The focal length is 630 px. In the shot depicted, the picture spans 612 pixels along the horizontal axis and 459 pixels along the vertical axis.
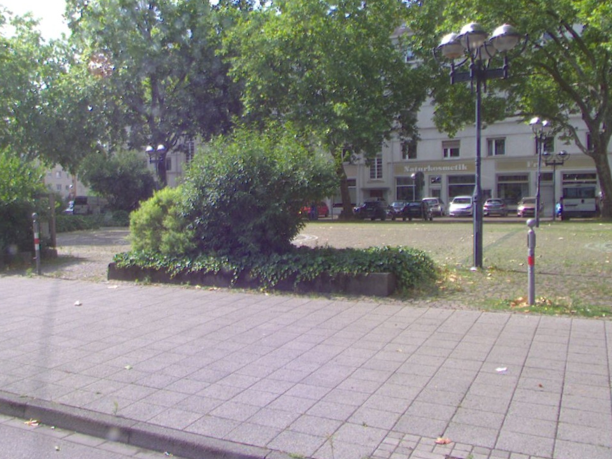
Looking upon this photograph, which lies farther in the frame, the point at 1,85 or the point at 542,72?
the point at 1,85

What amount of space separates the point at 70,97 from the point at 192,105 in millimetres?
9179

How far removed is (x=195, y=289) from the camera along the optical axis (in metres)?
9.18

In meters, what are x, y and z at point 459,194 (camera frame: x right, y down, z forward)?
(15.37, -3.50, 67.40)

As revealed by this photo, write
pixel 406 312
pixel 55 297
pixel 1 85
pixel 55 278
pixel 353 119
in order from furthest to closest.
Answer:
pixel 1 85, pixel 353 119, pixel 55 278, pixel 55 297, pixel 406 312

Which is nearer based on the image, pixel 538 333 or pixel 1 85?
pixel 538 333

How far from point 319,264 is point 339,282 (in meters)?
0.38

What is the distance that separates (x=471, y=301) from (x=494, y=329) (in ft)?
5.17

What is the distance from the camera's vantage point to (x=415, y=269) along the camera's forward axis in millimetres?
9066

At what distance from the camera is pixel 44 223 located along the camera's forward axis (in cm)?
1378

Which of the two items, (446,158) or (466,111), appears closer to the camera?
(466,111)

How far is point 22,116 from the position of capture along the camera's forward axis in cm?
4774

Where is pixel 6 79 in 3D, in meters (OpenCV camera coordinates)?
(-24.19, -11.62, 47.21)

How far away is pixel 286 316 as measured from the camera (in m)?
7.45

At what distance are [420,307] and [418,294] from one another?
80 cm

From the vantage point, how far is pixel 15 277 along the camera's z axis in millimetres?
10599

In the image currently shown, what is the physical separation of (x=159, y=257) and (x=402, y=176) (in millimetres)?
53533

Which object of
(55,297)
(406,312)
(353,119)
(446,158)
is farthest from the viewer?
(446,158)

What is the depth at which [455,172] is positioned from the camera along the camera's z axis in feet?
198

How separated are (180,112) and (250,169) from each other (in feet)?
118

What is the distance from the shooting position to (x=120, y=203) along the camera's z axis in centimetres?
3195

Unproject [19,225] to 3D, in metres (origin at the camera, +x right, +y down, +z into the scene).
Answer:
(-6.23, -0.08, 12.85)

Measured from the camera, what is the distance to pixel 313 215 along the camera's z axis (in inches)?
391
